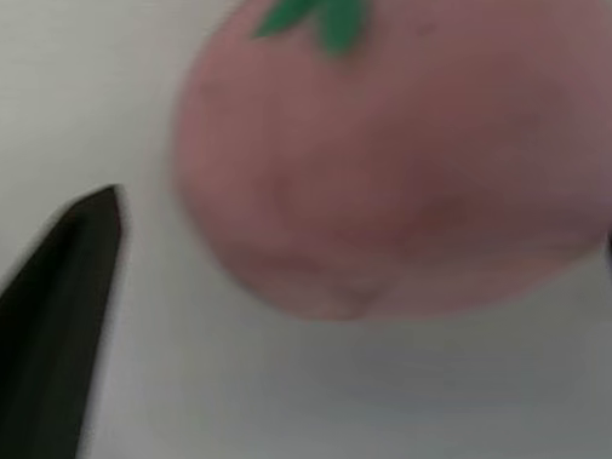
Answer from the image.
Prompt: Please tell me the depth of the spot at x=179, y=382 as seen from the camera.
a. 10.4 cm
b. 14.8 cm
c. 29.7 cm
d. 21.0 cm
Response: d.

Prompt: Using depth, how far is the spot at x=167, y=308 from the spot at x=86, y=36?
a. 7.0 cm
b. 33.9 cm
c. 20.0 cm
d. 11.8 cm
Response: a.

Prompt: Less than 12 cm between the lens and the spot at x=404, y=442?
a. Yes
b. No
Response: b.

Prompt: please estimate depth for the spot at x=86, y=36
a. 12.0 cm
b. 26.5 cm
c. 17.8 cm
Response: c.

